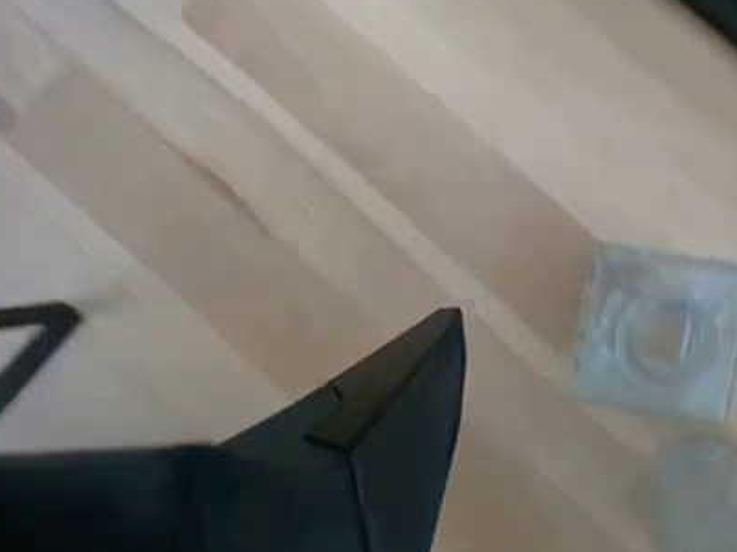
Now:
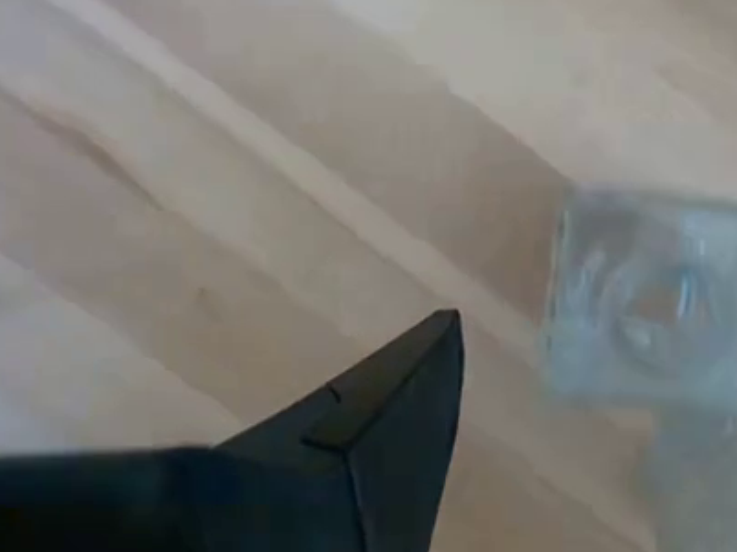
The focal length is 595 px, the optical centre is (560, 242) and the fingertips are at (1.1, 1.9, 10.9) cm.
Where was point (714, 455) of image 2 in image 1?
[701, 467]
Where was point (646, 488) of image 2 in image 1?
[645, 499]
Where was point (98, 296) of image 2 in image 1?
[209, 304]
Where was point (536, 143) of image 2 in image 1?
[572, 206]
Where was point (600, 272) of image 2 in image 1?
[618, 309]
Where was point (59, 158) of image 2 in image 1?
[195, 191]
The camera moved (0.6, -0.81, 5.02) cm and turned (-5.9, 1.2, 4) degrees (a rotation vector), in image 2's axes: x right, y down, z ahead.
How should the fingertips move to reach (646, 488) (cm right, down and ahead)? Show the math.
Match in image 1: (645, 499)
Lens distortion: small
Without the rotation = (645, 499) rotated by (5.9, -1.2, -4) degrees = (644, 423)
Disparity in y = 423 − 488 = -65 px
Pixels from centre = 423 − 242 = 181 px
Depth = (focal length × move down − pixels from centre × move ahead) ÷ disparity = (595 × (-0.81) − 181 × 5.02) ÷ (-65) = (-481.95 − 908.62) ÷ (-65) = -1390.57 ÷ (-65) = 21.4 cm
Right of the camera = (x − centre x) × depth ÷ focal length = (646 − 560) × 21.4 ÷ 595 = 3.1 cm
Down from the camera = (y − centre y) × depth ÷ focal length = (488 − 242) × 21.4 ÷ 595 = 8.8 cm
From the fingertips = (right, down, depth) − fingertips = (3.1, 8.8, 21.4) − (1.1, 1.9, 10.9) = (2.0, 6.9, 10.5) cm
Between the fingers? no
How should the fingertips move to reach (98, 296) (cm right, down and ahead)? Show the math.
Match in image 1: (209, 304)
Lens distortion: small
Without the rotation = (209, 304) rotated by (5.9, -1.2, -4) degrees = (198, 268)
Disparity in x = 198 − 98 = 100 px
Pixels from centre = 198 − 560 = -362 px
Depth = (focal length × move right − pixels from centre × move ahead) ÷ disparity = (595 × 0.6 − (-362) × 5.02) ÷ 100 = (357 − (-1817.24)) ÷ 100 = 2174.24 ÷ 100 = 21.7 cm
Right of the camera ≈ -17.1 cm
Down from the camera ≈ 2.0 cm
From the fingertips = (right, down, depth) − fingertips = (-17.1, 2.0, 21.7) − (1.1, 1.9, 10.9) = (-18.2, 0.1, 10.8) cm
Between the fingers? no
